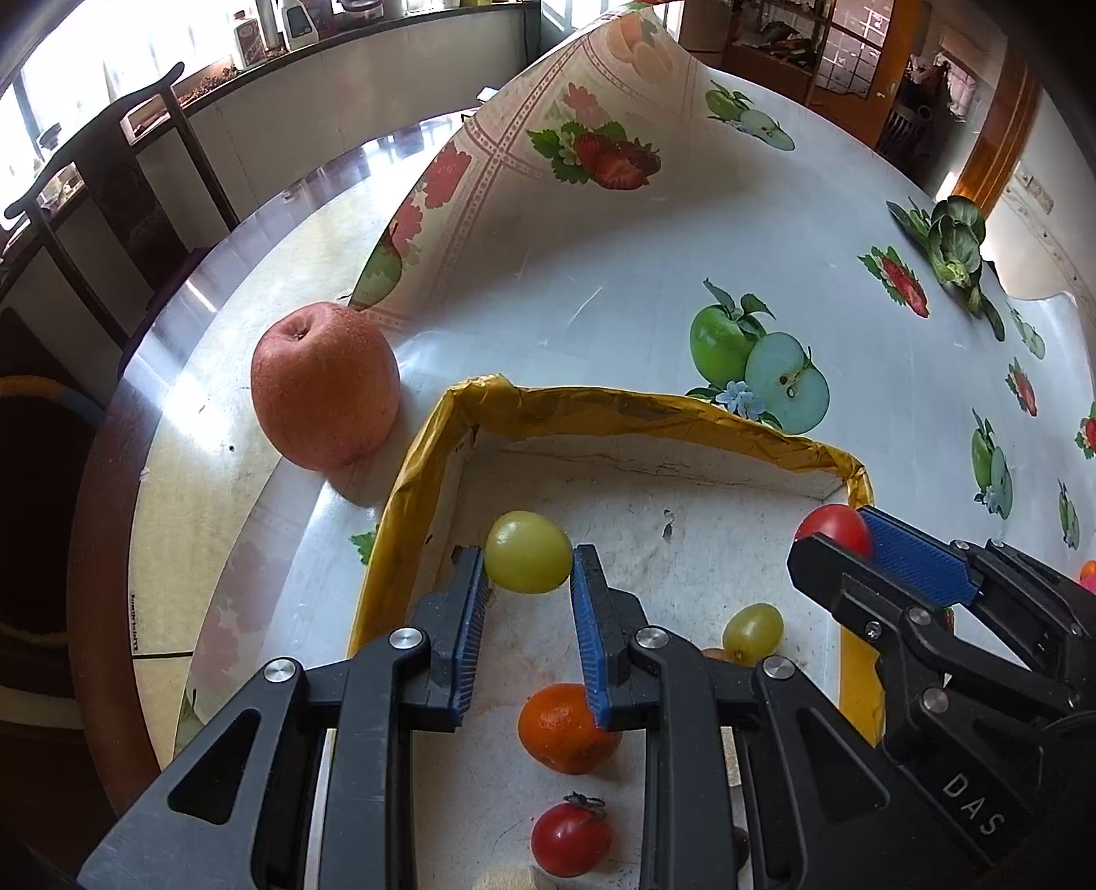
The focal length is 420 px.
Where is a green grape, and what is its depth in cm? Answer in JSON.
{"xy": [527, 554], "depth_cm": 11.0}
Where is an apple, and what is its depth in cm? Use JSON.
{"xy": [325, 372], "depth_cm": 14.6}
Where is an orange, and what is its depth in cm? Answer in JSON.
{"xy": [557, 730], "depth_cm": 11.0}
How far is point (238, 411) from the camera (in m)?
0.238
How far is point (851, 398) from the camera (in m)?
0.195
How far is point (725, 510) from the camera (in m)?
0.173
